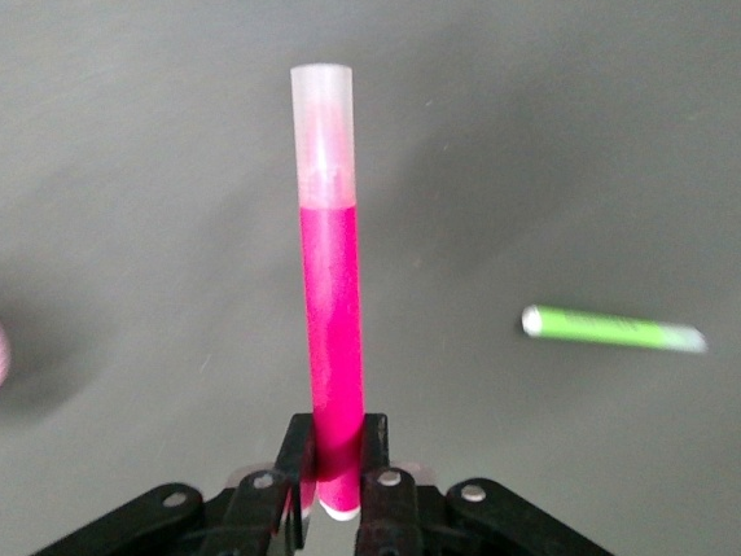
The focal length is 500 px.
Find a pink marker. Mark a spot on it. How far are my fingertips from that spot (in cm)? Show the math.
Where the fingertips would meet: at (340, 465), depth ~ 16.4 cm
Pink marker: at (323, 100), depth ~ 12.1 cm
Ahead = object depth - fingertip depth = 12.1 - 16.4 = -4.3 cm
Right of the fingertips ~ -0.1 cm
Down from the fingertips ~ -10.4 cm
Distance = sqrt(ahead**2 + right**2 + down**2) = sqrt((-4.3)**2 + (-0.1)**2 + (-10.4)**2) = 11.3 cm
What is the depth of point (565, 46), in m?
0.255
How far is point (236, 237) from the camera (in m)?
0.265
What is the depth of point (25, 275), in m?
0.254
